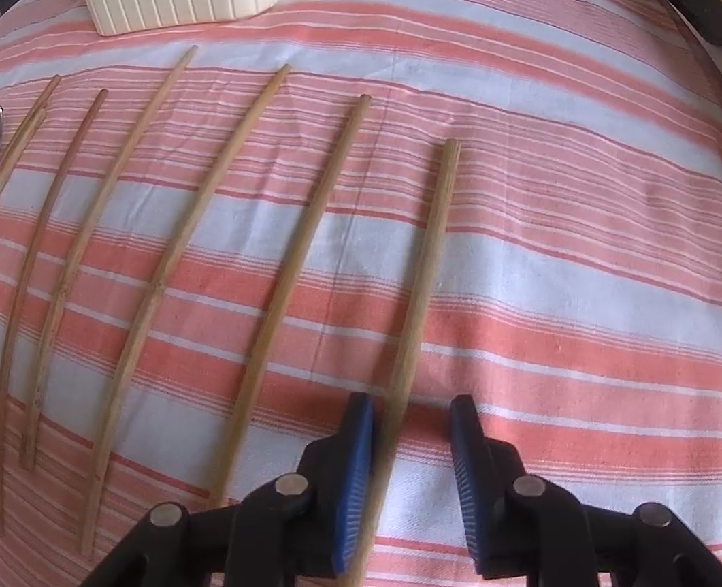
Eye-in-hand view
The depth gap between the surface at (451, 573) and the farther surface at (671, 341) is 28 mm.
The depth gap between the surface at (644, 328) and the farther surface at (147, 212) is 25 mm.
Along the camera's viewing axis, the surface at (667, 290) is 140 mm out.
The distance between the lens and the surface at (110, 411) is 125 mm.
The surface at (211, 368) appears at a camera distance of 133 mm.
